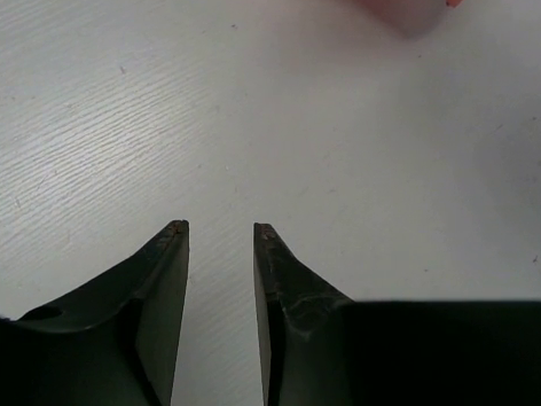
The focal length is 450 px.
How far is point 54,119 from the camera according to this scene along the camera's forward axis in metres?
0.282

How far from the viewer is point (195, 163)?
313 millimetres

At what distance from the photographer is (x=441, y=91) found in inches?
15.47

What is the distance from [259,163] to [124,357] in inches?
10.31

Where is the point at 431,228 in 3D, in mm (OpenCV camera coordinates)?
(130, 21, 376)

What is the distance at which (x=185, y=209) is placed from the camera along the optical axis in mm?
307

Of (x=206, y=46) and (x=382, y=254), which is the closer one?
(x=206, y=46)

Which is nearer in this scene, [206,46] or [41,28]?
[41,28]

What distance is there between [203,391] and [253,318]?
5.8cm

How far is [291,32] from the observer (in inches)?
13.69

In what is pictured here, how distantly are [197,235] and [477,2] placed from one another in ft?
1.095

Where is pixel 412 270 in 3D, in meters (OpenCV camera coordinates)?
(0.111, 0.052, 0.366)

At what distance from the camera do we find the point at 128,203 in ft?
0.966

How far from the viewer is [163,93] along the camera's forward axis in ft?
1.012

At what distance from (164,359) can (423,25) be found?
0.379 meters

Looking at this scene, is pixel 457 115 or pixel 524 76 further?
pixel 524 76

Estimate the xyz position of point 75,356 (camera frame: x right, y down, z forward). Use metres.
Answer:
(-0.022, 0.017, 0.049)

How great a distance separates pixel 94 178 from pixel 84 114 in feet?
0.144

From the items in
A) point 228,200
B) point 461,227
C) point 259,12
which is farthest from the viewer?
point 461,227

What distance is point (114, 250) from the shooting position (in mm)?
289

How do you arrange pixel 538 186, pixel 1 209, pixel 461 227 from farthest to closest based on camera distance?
1. pixel 538 186
2. pixel 461 227
3. pixel 1 209

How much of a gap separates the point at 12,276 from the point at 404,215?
286 mm

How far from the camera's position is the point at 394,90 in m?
0.376
